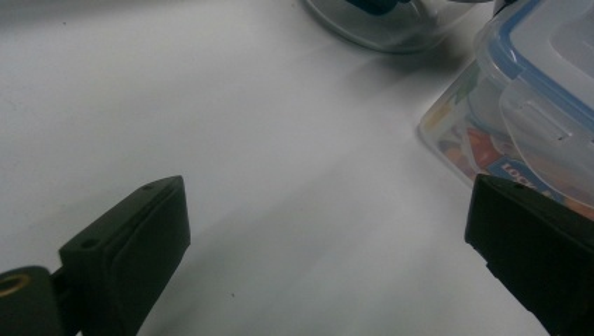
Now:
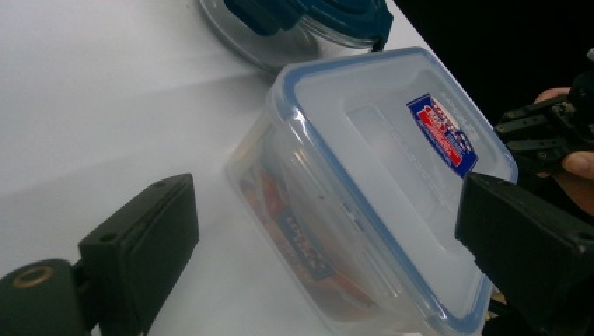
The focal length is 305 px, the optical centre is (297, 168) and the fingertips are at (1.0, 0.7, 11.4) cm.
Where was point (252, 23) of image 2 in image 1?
[366, 3]
